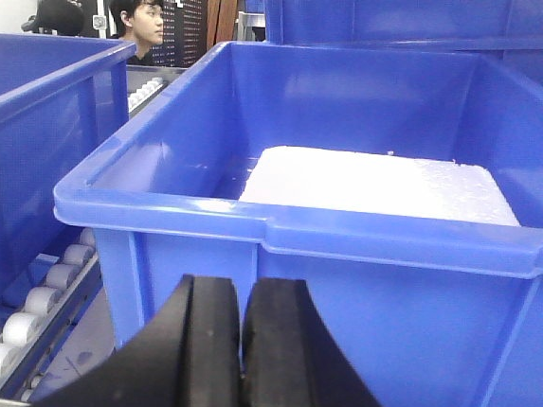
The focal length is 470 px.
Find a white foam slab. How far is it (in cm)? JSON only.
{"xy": [381, 185], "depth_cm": 45.8}
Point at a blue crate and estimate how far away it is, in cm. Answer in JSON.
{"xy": [364, 256], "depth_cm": 20.7}
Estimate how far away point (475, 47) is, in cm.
60.2
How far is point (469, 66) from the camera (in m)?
0.600
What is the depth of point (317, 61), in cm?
62.9
